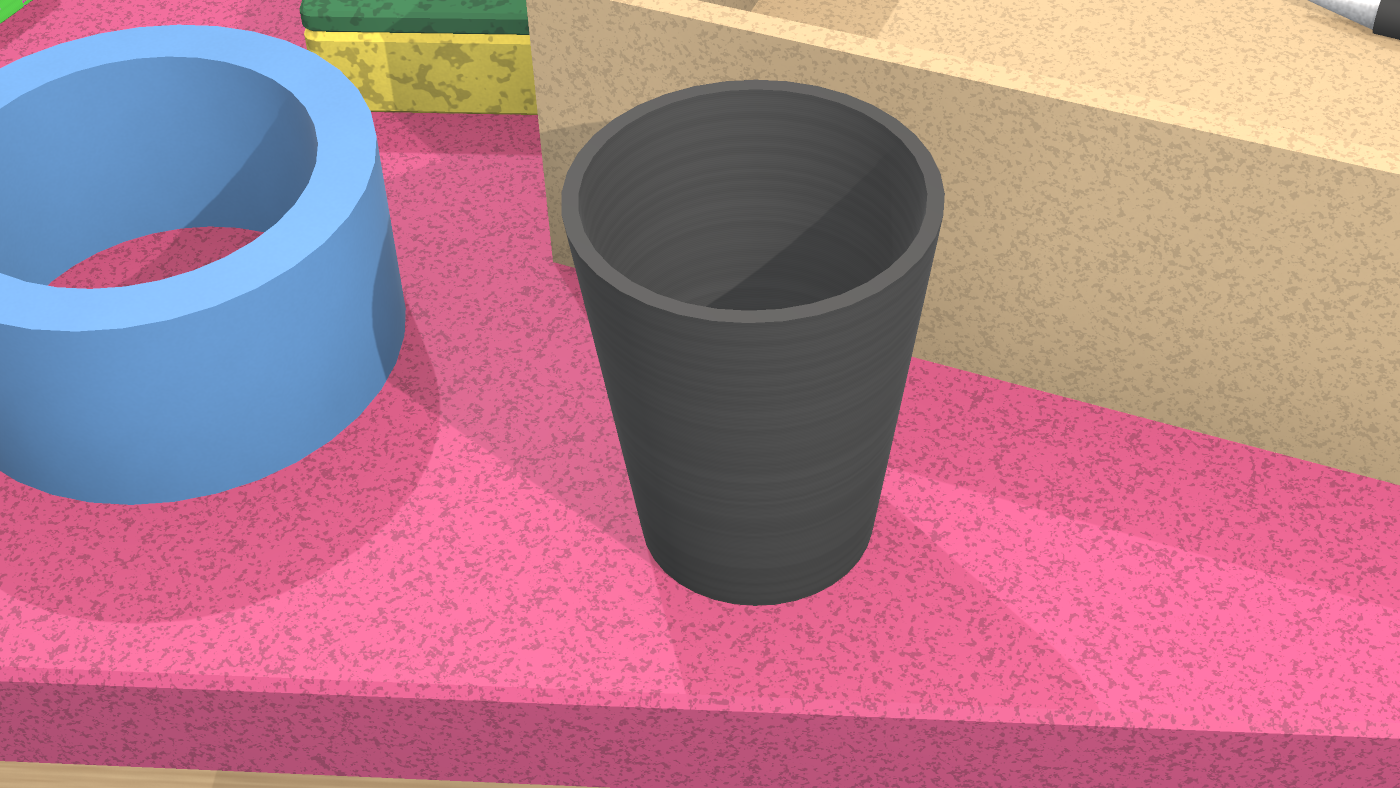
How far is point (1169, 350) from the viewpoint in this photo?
42.7 cm

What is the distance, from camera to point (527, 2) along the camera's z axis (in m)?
0.43

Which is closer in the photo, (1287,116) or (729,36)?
(729,36)

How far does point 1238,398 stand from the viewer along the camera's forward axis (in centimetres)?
42.8

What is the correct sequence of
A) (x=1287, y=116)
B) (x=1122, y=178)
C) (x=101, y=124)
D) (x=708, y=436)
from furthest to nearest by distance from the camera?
1. (x=1287, y=116)
2. (x=101, y=124)
3. (x=1122, y=178)
4. (x=708, y=436)

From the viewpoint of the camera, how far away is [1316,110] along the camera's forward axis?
0.51 meters

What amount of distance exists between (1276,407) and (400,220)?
0.664 feet

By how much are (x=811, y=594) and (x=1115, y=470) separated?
0.07m

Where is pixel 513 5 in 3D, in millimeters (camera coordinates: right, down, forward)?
(-44, -92, 503)

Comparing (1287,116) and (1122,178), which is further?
(1287,116)

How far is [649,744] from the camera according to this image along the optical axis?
15.86 inches

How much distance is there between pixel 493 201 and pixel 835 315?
17.1 centimetres

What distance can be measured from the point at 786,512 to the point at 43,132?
0.632 feet

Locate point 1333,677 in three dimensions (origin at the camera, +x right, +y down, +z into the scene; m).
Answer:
(0.117, 0.052, 0.393)

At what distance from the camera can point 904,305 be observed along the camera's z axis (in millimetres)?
360

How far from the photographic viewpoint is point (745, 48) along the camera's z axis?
0.42m

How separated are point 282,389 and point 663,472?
0.290 ft

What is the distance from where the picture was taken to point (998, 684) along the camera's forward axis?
39.4 cm

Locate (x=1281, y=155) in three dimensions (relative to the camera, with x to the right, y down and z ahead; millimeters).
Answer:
(105, -43, 386)

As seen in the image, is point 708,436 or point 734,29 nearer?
point 708,436

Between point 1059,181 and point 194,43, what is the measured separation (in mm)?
192

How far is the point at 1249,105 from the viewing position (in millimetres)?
512

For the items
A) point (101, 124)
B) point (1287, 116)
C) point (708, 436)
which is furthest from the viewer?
point (1287, 116)
